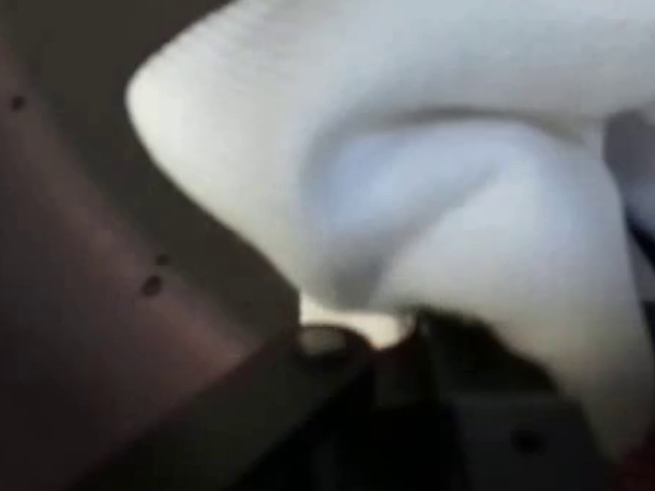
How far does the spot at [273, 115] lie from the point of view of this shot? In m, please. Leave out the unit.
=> 0.121
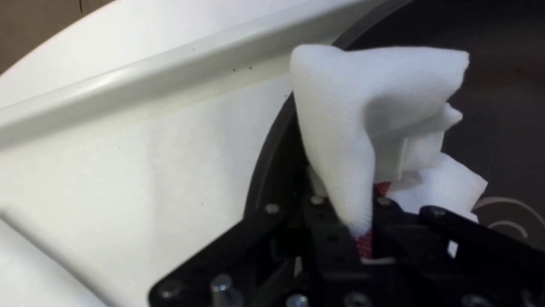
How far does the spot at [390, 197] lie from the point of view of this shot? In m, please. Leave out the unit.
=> 0.164
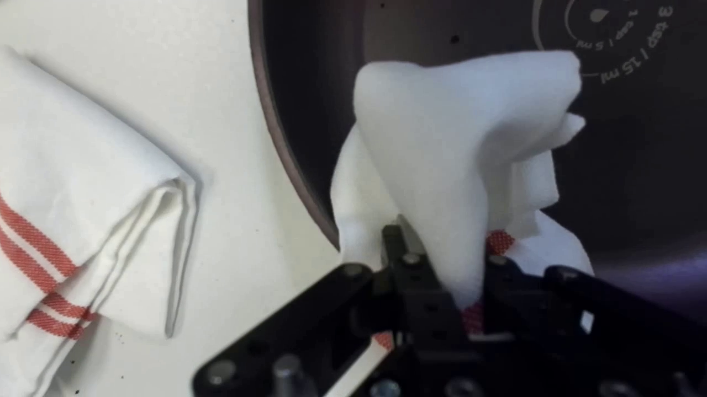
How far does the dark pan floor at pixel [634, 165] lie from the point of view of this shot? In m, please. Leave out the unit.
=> 0.199
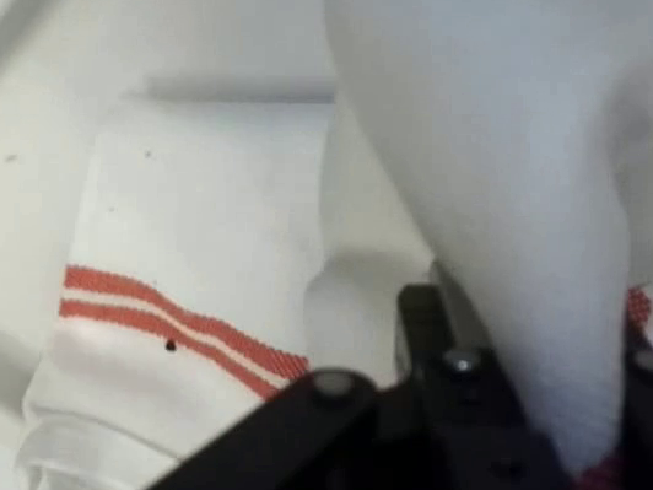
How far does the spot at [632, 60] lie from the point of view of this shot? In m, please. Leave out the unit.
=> 0.131
